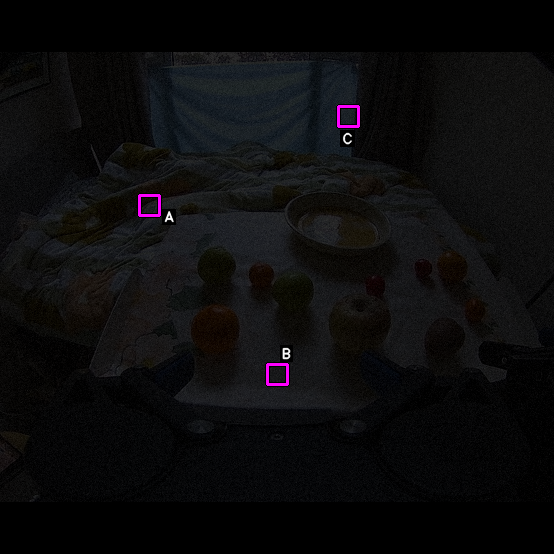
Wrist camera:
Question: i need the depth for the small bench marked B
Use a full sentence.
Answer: The small bench marked B appears at a camera distance of 28cm.

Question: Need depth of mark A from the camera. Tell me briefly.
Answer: The camera is separated from mark A by 84cm.

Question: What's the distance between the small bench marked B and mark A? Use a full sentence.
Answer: In the real scene, the small bench marked B and mark A are separated by 85cm, point to point.

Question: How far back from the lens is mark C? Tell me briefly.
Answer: Mark C is at a depth of 131cm.

